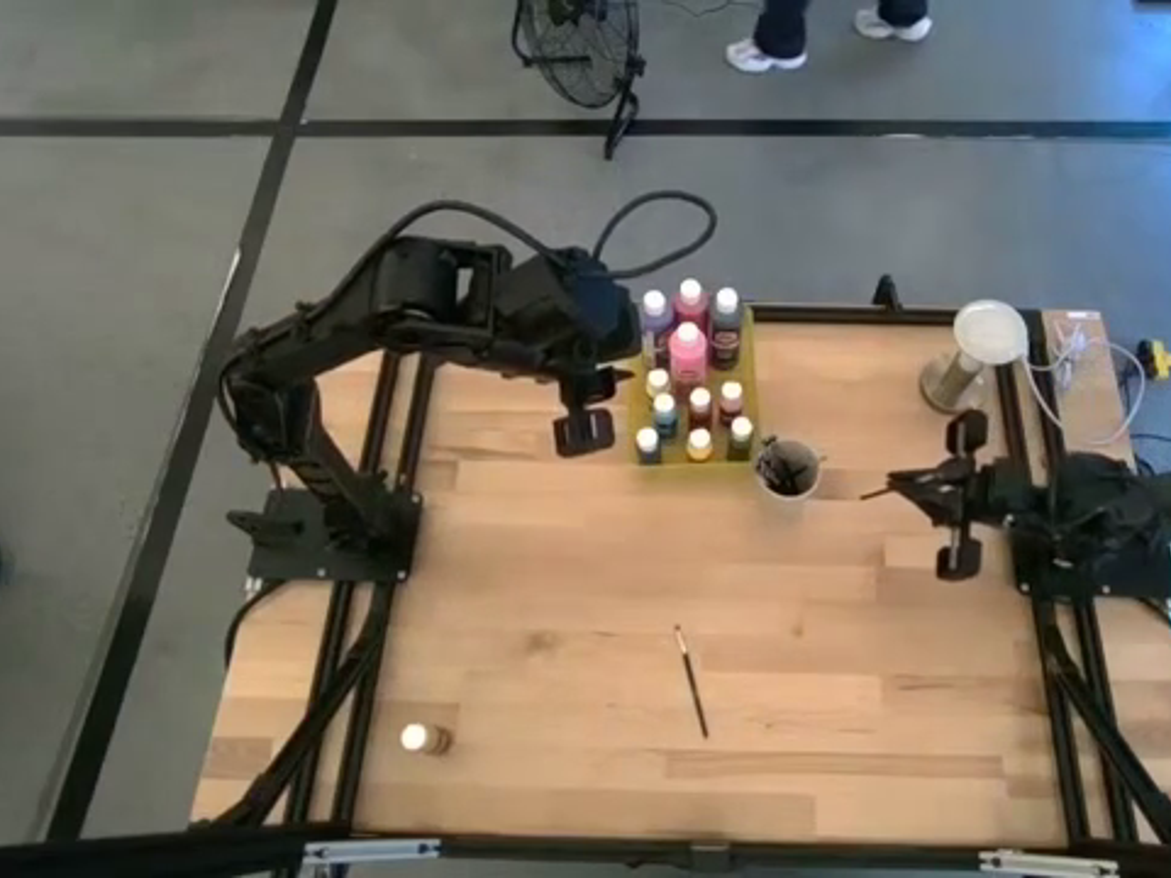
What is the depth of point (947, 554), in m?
0.861
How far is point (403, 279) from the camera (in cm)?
52.2
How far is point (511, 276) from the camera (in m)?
0.543
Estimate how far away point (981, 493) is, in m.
0.834
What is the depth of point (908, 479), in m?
0.852
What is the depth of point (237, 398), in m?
0.628
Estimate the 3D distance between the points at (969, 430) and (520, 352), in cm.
50.5
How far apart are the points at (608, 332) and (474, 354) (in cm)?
10.8
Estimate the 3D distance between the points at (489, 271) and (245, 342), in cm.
22.4
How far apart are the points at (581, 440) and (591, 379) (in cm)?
5.5
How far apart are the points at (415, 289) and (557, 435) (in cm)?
19.1
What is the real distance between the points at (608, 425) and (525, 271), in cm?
16.5
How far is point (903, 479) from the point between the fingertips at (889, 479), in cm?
1.6
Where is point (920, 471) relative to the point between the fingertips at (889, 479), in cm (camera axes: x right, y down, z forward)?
3.4, -0.8, -0.4
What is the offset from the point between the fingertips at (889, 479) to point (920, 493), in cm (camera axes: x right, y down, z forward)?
3.1, 1.5, -1.2
